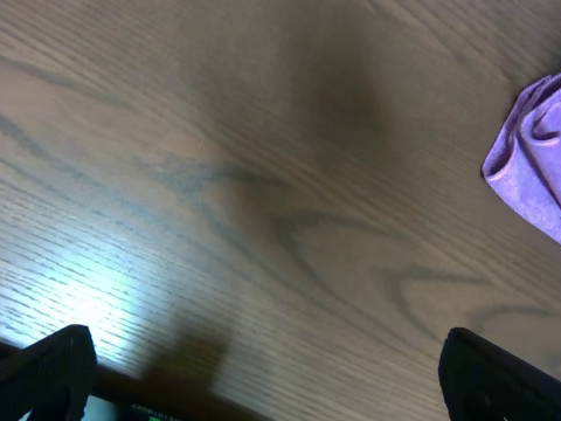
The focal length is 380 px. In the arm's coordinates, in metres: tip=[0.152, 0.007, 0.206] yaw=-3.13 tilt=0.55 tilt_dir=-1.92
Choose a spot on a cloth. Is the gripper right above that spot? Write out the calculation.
Cloth: pixel (558, 168)
Going straight down, the gripper lands at: (205, 265)
Error right in the image ≈ 0.330 m
Error up in the image ≈ 0.092 m
Image right, in the arm's axes = (cos(yaw), sin(yaw)) = (cos(-3.13), sin(-3.13)) = (-1.000, -0.012)
Image up, in the arm's axes = (-sin(yaw), cos(yaw)) = (0.012, -1.000)
Move = error right × image right + error up × image up = 0.330 × (-1.000, -0.012) + 0.092 × (0.012, -1.000) = (-0.329, -0.096) m
New position = tip + move = (0.152, 0.007) + (-0.329, -0.096) = (-0.177, -0.089) m
Distance to move = √((-0.329)² + (-0.096)²) = 0.343 m
Lined up (within 0.02 m)? 0.343 ≥ 0.02, so no
